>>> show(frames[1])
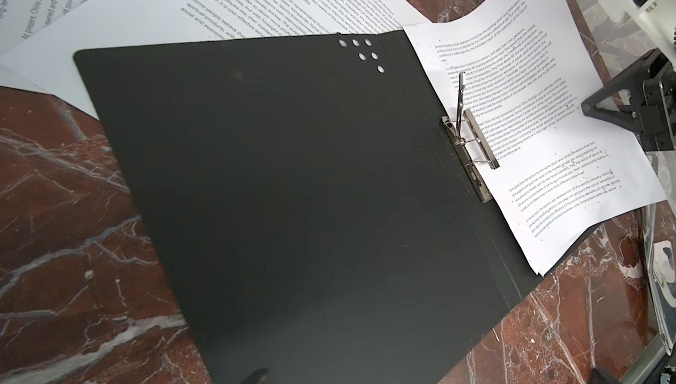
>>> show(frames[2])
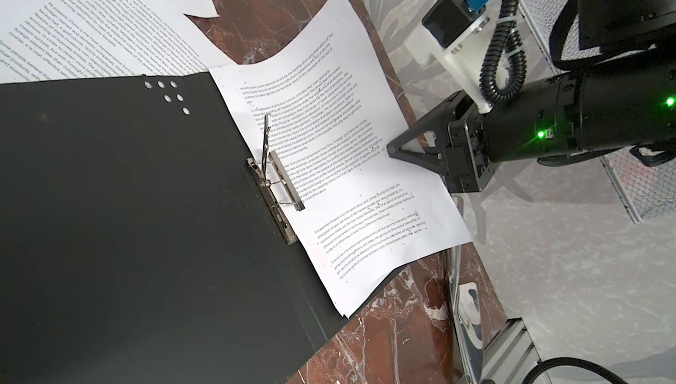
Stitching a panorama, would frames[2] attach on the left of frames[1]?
no
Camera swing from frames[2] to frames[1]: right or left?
left
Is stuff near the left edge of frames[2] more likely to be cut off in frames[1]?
no
